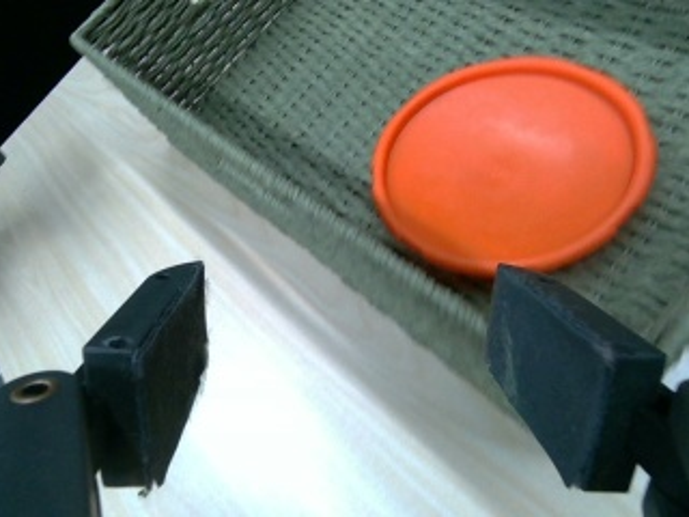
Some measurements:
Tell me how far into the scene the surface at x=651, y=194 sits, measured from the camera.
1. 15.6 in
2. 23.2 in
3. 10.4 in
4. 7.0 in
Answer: 3
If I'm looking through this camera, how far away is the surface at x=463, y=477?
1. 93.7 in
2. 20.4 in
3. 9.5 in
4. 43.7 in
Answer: 3
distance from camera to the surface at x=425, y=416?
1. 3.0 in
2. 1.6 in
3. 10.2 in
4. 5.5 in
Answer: 3
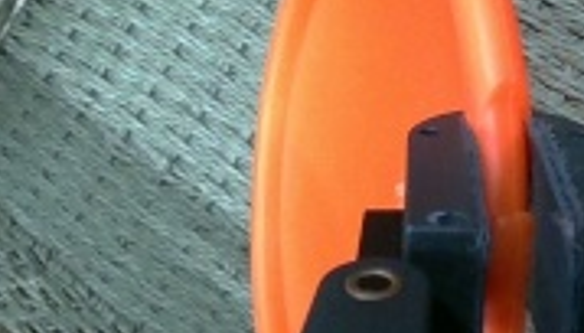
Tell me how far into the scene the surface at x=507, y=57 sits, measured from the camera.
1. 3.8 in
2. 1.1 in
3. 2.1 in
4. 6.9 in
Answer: 1
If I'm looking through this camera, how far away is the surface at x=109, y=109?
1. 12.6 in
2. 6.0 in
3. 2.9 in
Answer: 1
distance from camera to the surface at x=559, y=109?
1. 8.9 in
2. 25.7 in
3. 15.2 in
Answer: 1
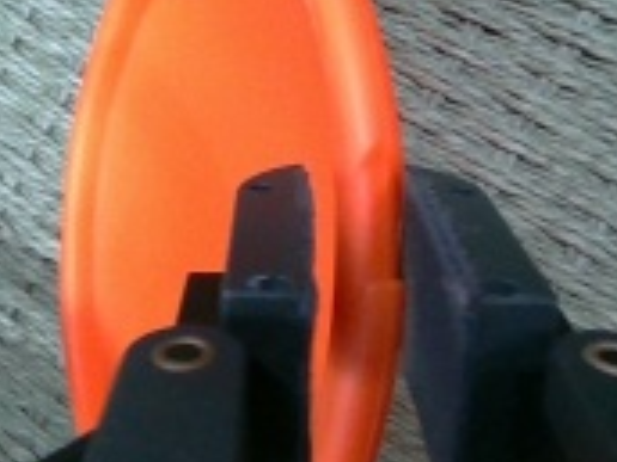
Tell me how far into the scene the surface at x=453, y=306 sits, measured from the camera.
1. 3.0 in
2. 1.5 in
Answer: 1
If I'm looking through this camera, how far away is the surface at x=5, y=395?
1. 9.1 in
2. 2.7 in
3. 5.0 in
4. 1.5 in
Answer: 1
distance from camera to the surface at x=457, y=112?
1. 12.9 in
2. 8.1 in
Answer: 2
